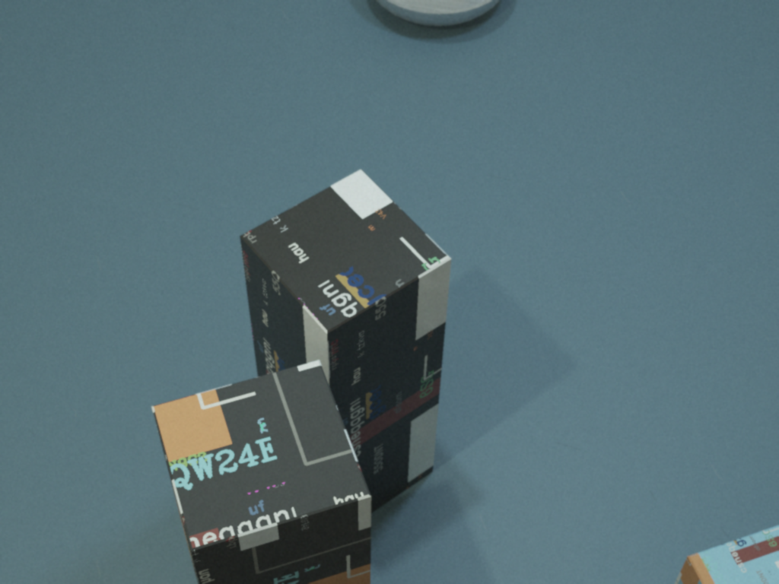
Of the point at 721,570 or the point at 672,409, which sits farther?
the point at 672,409

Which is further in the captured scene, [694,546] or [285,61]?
[285,61]

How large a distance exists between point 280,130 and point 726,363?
1.131 feet

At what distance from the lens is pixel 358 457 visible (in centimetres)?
64.2

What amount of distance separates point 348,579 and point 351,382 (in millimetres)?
91

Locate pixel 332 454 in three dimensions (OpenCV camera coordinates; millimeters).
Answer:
(-23, 65, 500)

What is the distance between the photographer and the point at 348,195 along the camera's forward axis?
58.3 centimetres

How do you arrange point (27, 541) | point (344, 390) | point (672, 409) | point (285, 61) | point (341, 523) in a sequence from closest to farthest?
1. point (341, 523)
2. point (344, 390)
3. point (27, 541)
4. point (672, 409)
5. point (285, 61)

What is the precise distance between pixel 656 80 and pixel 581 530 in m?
0.373

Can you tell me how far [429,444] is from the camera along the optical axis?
0.690 m

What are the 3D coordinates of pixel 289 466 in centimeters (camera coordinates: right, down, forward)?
(-4.0, 6.9, 49.6)

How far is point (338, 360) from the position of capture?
559 mm

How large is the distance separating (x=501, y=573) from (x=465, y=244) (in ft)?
0.762

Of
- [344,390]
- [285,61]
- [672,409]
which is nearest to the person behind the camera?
[344,390]

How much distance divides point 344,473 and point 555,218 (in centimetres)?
38.6

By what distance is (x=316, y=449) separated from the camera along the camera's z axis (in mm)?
501

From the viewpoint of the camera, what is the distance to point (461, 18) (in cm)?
92.0

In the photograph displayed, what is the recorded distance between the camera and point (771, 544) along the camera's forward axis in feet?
1.948

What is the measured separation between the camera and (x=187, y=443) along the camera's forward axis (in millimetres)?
502

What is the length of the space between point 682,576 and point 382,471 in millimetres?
167

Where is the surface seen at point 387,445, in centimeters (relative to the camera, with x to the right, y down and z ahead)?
(-0.1, 8.1, 65.6)

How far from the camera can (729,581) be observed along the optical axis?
582mm
